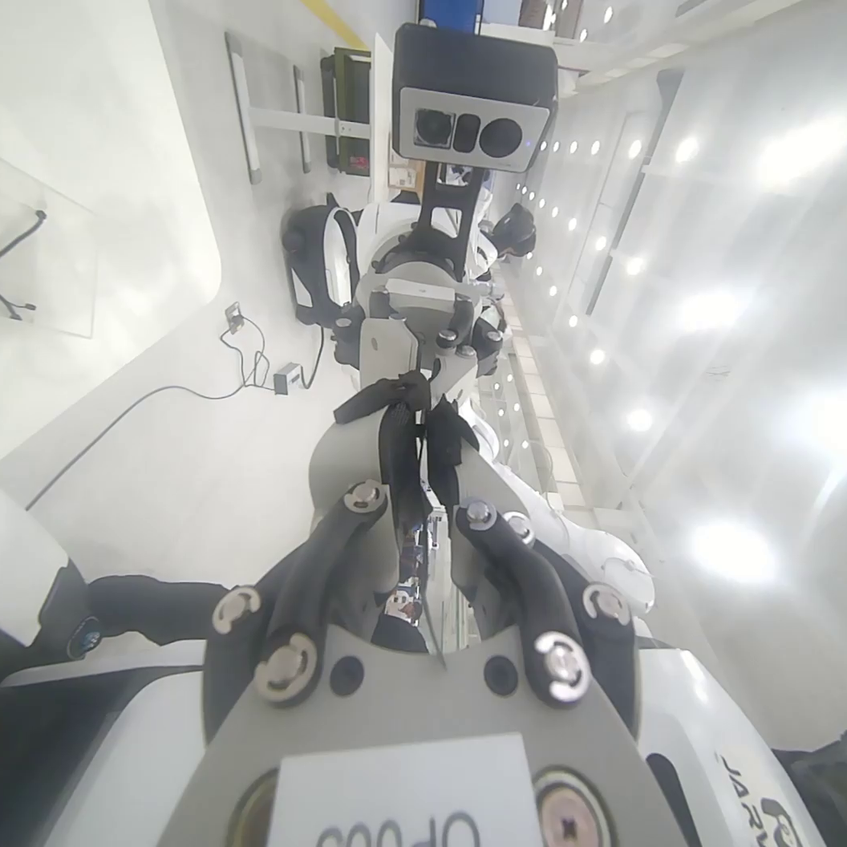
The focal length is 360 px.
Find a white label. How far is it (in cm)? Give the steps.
Pixel: (464, 792)
Endpoints: (275, 800), (533, 789)
Size in pixels = sqrt((533 - 275)^2 + (800 - 789)^2) = 258 px
Physical size: about 3.3 cm
Distance = focal length * physical size / size in pixels = 360 * 3.3 / 258 = 4.6 cm
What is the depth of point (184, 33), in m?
1.219
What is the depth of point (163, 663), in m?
0.386
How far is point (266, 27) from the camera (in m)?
1.662
